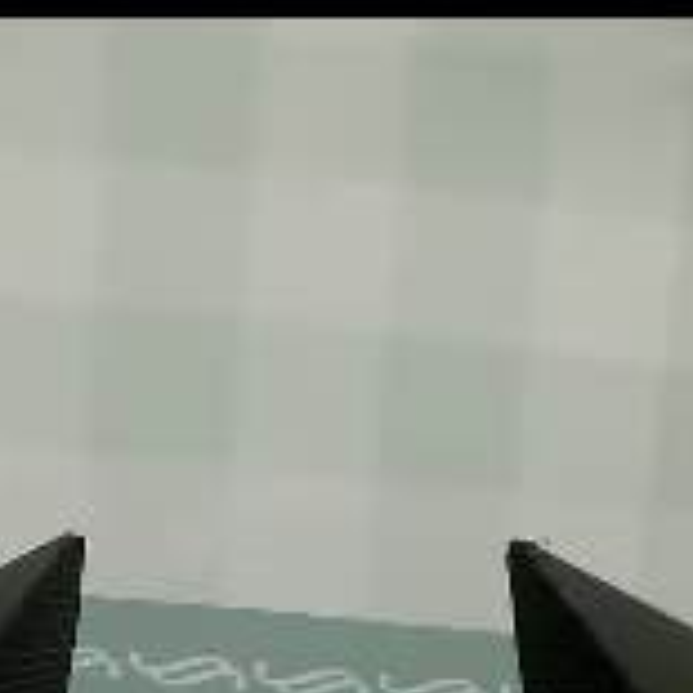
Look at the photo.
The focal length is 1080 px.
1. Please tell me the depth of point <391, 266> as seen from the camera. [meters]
Looks like 0.296 m.
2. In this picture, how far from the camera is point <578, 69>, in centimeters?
It's about 29.7 cm away.
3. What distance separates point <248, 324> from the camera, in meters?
The camera is 0.293 m from point <248, 324>.
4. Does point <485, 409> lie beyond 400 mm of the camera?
No.
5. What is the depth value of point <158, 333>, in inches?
About 11.5 in from the camera.
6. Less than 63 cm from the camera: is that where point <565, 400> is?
Yes.
